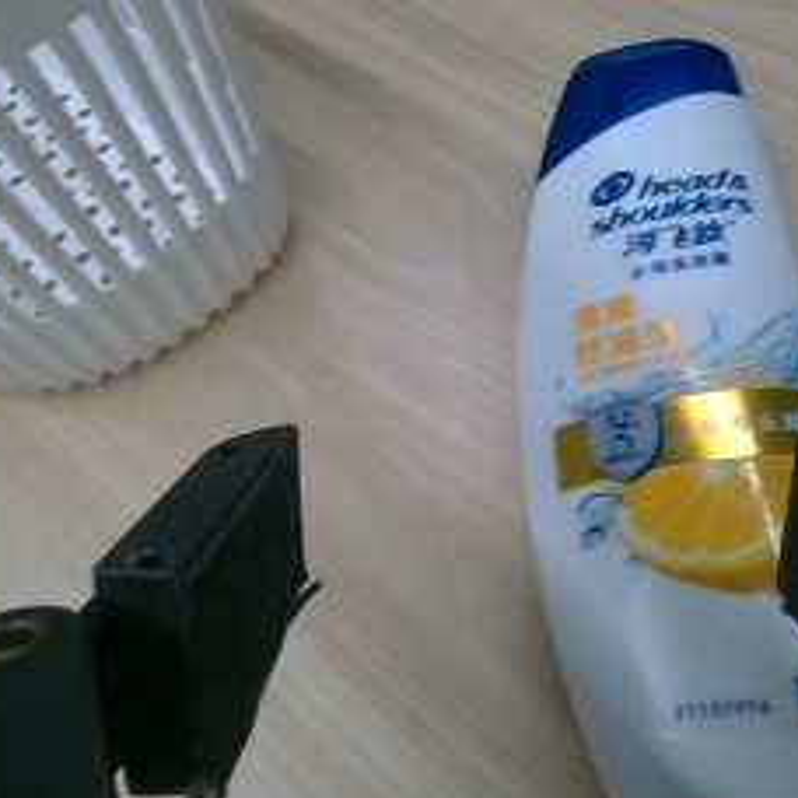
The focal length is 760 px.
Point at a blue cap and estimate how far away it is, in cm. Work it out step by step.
Pixel: (631, 78)
Endpoints: (555, 122), (719, 51)
Apparent span = √((719 − 555)² + (122 − 51)²) = 179 px
True span ≈ 4.3 cm
Distance = focal length × true span ÷ apparent span = 760 × 4.3 ÷ 179 = 18.3 cm
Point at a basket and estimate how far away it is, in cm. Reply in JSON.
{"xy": [8, 180], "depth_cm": 13.6}
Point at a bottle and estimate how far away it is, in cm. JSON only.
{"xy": [673, 376], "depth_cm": 13.8}
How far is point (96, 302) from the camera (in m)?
0.16
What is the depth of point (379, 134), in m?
0.22
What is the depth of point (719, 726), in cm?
11.8
